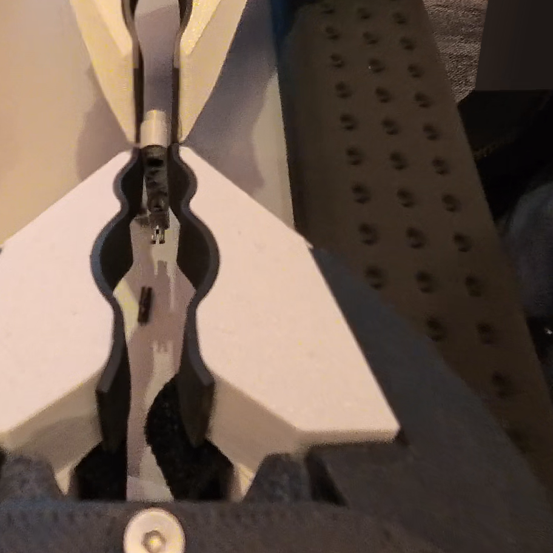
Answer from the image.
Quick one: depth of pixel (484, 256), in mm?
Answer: ~260mm
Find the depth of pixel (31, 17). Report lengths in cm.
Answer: ~25.6cm
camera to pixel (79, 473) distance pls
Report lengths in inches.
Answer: ~7.5in
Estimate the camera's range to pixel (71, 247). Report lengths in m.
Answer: ~0.088m
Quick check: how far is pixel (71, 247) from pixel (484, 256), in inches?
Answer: ~8.5in
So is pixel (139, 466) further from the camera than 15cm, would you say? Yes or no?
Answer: yes
